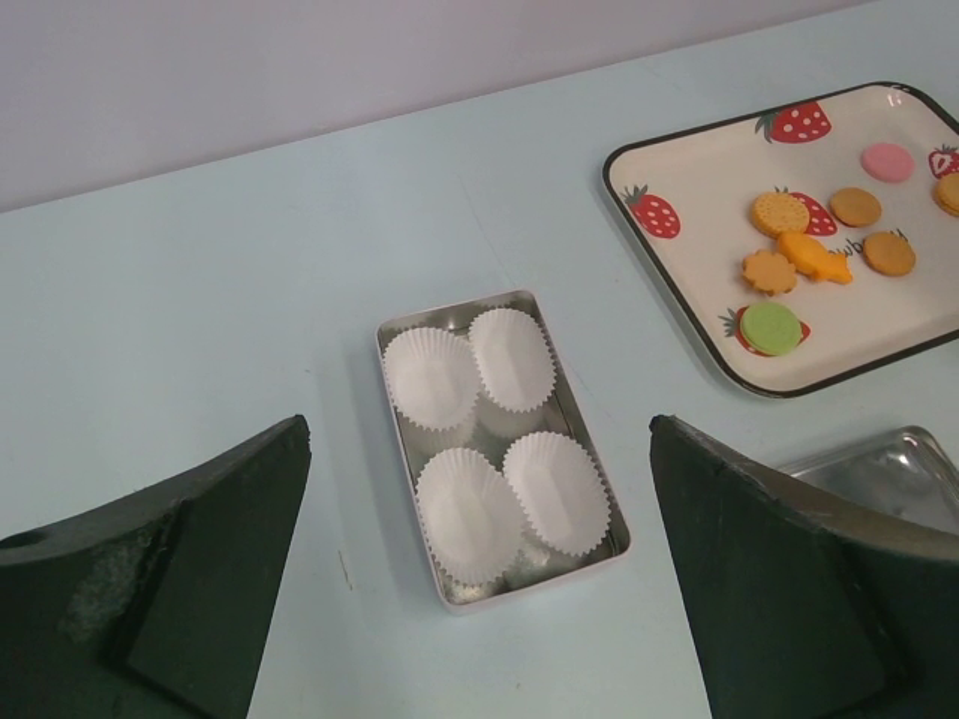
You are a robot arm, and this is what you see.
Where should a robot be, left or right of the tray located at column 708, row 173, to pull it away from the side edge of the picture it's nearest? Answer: Left
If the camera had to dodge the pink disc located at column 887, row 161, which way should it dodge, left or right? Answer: Left
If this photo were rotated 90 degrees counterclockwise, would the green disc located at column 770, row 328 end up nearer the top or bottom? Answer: Top
